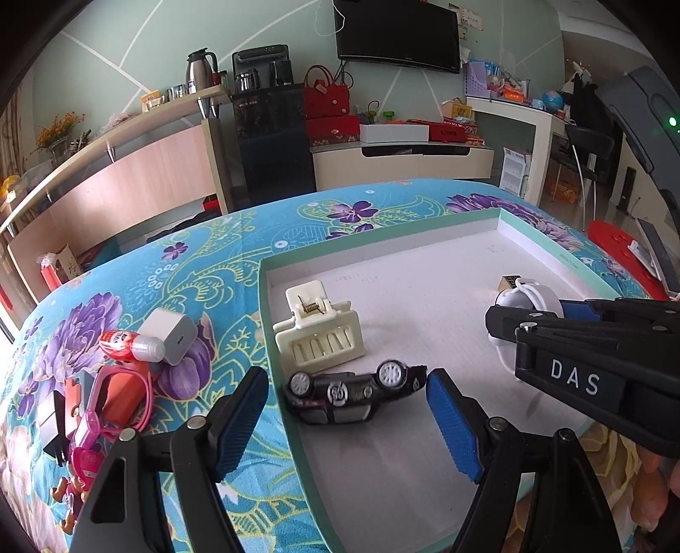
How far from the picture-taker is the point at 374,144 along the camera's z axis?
1204 mm

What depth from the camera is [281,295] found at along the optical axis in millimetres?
222

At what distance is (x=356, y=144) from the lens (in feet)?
4.013

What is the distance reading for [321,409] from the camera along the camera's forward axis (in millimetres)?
117

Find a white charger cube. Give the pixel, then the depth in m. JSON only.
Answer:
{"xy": [168, 336], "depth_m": 0.166}

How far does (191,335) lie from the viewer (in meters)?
0.191

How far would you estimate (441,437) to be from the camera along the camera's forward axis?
123mm

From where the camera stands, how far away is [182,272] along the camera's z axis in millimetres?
259

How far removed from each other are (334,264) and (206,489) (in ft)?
0.702

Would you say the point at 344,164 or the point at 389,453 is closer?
the point at 389,453

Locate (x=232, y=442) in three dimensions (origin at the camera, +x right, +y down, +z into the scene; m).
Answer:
(-0.036, 0.045, 0.068)

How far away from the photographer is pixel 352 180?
126.7 cm

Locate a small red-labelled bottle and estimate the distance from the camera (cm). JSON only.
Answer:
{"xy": [130, 345], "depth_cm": 14.1}

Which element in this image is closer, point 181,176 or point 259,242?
point 259,242

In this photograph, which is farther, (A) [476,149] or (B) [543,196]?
(B) [543,196]

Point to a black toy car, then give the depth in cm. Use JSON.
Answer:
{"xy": [353, 398], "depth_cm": 11.5}

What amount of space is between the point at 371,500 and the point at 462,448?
0.068m

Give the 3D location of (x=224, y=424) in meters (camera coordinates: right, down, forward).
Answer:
(-0.037, 0.038, 0.068)

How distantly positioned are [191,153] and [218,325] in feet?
4.182

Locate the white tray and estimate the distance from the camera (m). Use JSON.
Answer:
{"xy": [531, 251], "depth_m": 0.244}

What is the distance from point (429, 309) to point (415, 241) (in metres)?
0.093
